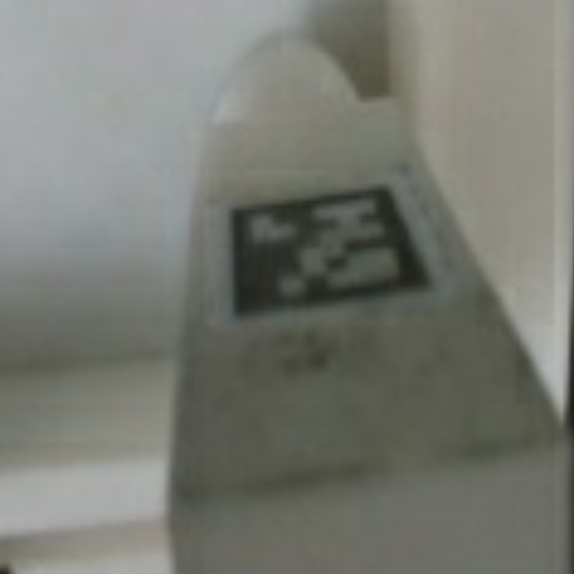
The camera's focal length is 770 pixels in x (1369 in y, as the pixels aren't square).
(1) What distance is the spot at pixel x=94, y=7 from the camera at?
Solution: 14 centimetres
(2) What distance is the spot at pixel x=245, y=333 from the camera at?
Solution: 8 centimetres
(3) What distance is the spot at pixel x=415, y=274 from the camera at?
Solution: 8 centimetres
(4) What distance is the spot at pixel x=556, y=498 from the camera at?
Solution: 6 centimetres
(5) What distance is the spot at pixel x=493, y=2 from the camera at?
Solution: 12 centimetres
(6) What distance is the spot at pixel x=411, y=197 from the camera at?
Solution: 10 centimetres
